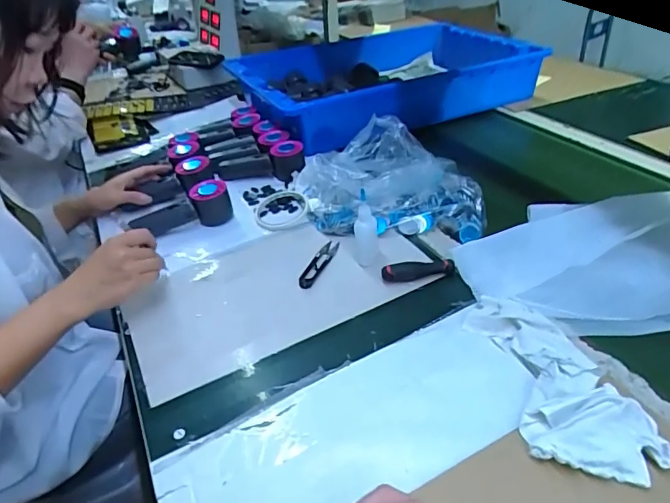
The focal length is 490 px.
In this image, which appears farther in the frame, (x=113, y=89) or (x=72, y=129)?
(x=113, y=89)

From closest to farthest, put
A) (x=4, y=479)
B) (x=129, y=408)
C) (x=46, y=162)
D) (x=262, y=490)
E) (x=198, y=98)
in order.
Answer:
(x=262, y=490)
(x=4, y=479)
(x=129, y=408)
(x=46, y=162)
(x=198, y=98)

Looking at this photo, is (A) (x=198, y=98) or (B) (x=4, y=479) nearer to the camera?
(B) (x=4, y=479)

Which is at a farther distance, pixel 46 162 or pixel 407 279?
pixel 46 162

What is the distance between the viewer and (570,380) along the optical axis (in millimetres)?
452

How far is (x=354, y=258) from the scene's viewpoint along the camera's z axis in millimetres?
669

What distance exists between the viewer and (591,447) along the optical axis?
0.394 metres

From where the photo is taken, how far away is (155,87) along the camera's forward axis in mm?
1367

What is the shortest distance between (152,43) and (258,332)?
1701mm

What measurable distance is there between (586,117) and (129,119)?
1.080 meters

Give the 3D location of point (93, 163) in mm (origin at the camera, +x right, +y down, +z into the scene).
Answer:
(-499, -182, 1004)

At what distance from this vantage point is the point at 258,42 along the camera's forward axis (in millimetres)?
1571

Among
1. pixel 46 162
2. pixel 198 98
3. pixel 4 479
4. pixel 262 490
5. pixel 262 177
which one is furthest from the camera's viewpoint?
pixel 198 98

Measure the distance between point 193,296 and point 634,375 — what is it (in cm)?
50.5

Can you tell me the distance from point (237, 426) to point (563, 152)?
757 mm

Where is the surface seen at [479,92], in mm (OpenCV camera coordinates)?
(315, -348, 1061)

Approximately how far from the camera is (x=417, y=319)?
55.8cm

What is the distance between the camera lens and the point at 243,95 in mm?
1267

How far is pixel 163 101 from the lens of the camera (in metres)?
1.219

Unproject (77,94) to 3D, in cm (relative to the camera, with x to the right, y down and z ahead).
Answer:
(-58.5, -35.6, 110.2)

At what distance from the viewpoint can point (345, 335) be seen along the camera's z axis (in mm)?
547

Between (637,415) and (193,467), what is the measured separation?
386 millimetres

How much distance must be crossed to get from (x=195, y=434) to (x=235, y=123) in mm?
688
